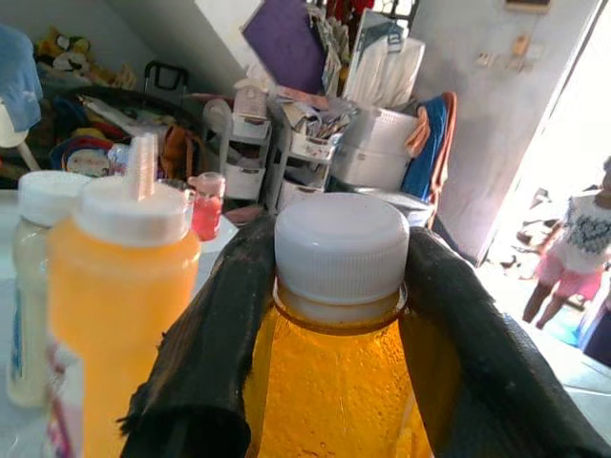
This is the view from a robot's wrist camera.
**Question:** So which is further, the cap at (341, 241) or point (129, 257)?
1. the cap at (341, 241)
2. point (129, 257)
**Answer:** 2

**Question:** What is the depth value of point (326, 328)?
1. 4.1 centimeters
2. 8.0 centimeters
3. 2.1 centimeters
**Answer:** 2

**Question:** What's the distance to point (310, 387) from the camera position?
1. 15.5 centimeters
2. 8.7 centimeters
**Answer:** 2

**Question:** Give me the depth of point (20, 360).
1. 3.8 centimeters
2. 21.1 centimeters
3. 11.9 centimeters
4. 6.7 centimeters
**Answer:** 2

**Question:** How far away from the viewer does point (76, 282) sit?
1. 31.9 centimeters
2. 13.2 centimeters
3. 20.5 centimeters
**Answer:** 2

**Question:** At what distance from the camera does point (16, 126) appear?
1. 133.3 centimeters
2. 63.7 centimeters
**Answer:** 1

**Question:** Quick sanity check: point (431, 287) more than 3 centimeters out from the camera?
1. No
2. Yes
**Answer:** 2

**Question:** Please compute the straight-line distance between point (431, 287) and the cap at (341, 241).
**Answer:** 1.9 centimeters

